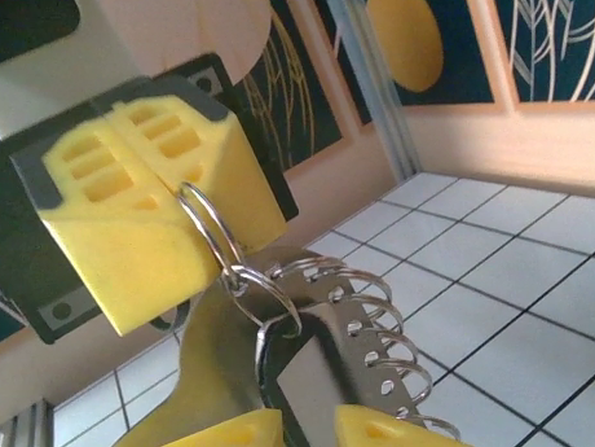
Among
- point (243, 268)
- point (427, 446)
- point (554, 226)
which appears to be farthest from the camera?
point (554, 226)

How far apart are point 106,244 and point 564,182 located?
0.690m

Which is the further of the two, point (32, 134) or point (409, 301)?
point (409, 301)

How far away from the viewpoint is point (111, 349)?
31.12 inches

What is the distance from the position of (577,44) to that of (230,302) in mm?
596

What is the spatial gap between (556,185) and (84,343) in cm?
72.1

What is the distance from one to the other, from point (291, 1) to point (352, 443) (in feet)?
2.765

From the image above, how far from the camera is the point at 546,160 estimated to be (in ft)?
2.231

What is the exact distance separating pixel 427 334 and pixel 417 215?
279 mm

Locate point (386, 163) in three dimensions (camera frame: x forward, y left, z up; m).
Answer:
(0.950, -0.164, 0.109)

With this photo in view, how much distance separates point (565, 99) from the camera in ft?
1.998

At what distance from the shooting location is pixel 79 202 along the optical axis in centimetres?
11.1

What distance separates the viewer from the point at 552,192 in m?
0.700

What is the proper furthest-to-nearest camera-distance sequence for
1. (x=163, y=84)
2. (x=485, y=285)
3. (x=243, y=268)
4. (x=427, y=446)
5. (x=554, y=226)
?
1. (x=554, y=226)
2. (x=485, y=285)
3. (x=163, y=84)
4. (x=243, y=268)
5. (x=427, y=446)

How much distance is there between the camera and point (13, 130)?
0.162 metres

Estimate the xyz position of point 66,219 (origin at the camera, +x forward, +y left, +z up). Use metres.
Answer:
(0.107, 0.049, 0.001)

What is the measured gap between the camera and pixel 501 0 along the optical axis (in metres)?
0.618

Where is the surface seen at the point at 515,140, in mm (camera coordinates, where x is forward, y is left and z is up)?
(713, -303, 115)

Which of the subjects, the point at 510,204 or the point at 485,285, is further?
the point at 510,204

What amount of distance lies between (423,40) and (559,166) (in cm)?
26.9

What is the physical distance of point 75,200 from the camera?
4.41 inches

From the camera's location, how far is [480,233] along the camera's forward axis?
25.68 inches

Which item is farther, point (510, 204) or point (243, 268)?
point (510, 204)
